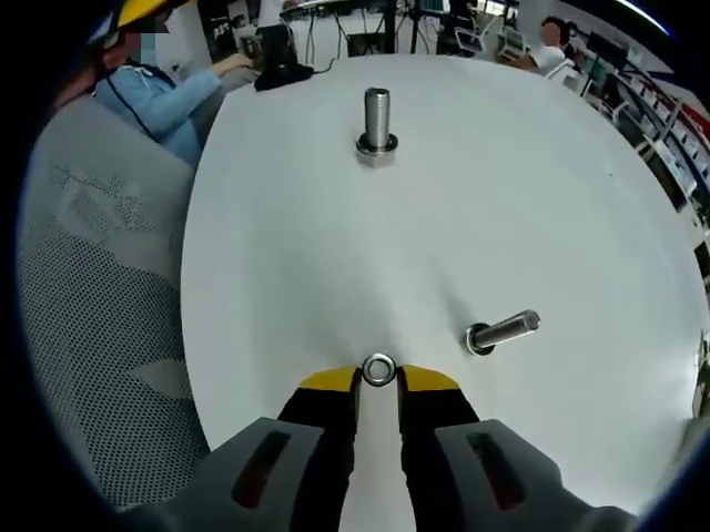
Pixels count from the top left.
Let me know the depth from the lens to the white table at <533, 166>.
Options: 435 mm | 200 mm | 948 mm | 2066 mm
200 mm
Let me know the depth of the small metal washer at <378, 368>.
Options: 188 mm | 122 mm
122 mm
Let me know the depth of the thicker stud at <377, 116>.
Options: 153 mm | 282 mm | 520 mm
153 mm
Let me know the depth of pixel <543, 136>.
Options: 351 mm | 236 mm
236 mm
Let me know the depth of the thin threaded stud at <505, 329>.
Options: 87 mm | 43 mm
87 mm
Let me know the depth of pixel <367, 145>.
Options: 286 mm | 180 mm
180 mm
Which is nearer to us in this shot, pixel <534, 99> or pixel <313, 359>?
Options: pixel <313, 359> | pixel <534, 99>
pixel <313, 359>
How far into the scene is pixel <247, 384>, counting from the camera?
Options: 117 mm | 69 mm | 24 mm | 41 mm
117 mm
